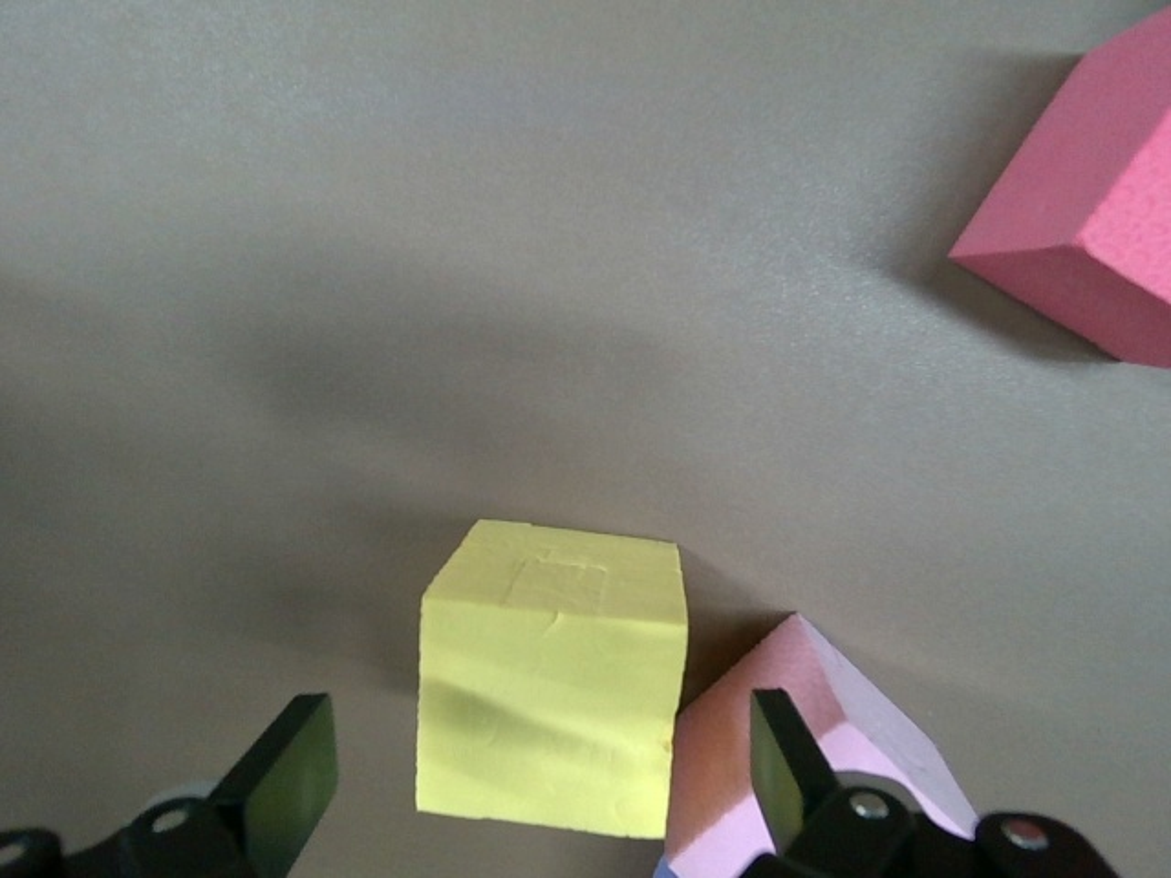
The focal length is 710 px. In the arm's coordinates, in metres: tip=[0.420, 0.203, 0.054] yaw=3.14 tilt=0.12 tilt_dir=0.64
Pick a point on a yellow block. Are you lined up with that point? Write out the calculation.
Yellow block: pixel (549, 679)
Where the gripper would land: (543, 699)
Error right in the picture ~ 0.002 m
Error up in the picture ~ 0.006 m
Picture right, in the arm's axes = (cos(yaw), sin(yaw)) = (cos(3.14), sin(3.14)) = (-1.000, 0.002)
Picture up, in the arm's axes = (-sin(yaw), cos(yaw)) = (-0.002, -1.000)
Move = error right * picture right + error up * picture up = 0.002 * (-1.000, 0.002) + 0.006 * (-0.002, -1.000) = (-0.002, -0.006) m
New position = tip + move = (0.420, 0.203) + (-0.002, -0.006) = (0.418, 0.197) m
Distance to move = sqrt((-0.002)**2 + (-0.006)**2) = 0.006 m
Lined up (within 0.02 m)? 0.006 < 0.02, so yes
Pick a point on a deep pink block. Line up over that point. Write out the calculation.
Deep pink block: pixel (1089, 185)
Where the gripper would land: (543, 699)
Error right in the picture ~ 0.113 m
Error up in the picture ~ 0.112 m
Picture right, in the arm's axes = (cos(yaw), sin(yaw)) = (cos(3.14), sin(3.14)) = (-1.000, 0.002)
Picture up, in the arm's axes = (-sin(yaw), cos(yaw)) = (-0.002, -1.000)
Move = error right * picture right + error up * picture up = 0.113 * (-1.000, 0.002) + 0.112 * (-0.002, -1.000) = (-0.113, -0.112) m
New position = tip + move = (0.420, 0.203) + (-0.113, -0.112) = (0.307, 0.091) m
Distance to move = sqrt((-0.113)**2 + (-0.112)**2) = 0.159 m
Lined up to begin with (within 0.02 m)? 0.159 >= 0.02, so no
